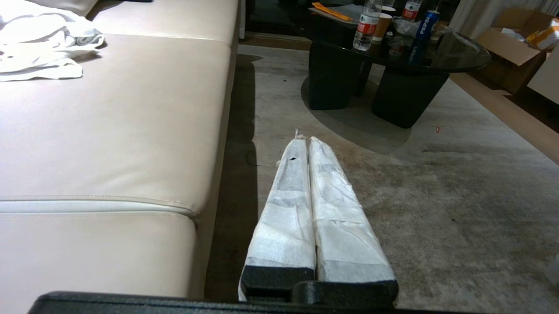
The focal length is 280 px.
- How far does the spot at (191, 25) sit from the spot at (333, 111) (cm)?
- Somewhere around 81.8 centimeters.
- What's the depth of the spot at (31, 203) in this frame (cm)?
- I'd estimate 38.6 centimeters.
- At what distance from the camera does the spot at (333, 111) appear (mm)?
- The depth is 1530 millimeters.
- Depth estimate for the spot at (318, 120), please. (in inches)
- That's 56.8 inches.
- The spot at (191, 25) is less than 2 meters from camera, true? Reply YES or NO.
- YES
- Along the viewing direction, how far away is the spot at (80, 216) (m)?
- About 0.375 meters.
